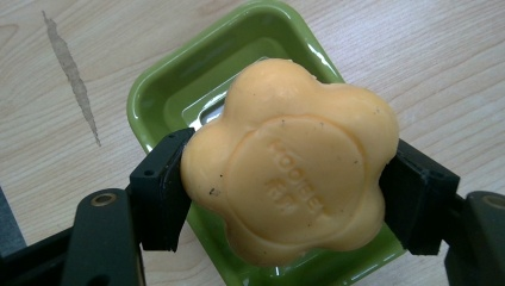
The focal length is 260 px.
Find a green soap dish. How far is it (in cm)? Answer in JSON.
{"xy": [178, 92], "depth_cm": 13.8}
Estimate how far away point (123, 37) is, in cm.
16.1
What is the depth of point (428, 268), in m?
0.141
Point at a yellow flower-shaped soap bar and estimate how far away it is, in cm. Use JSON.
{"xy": [282, 163], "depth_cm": 6.1}
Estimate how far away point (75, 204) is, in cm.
16.2
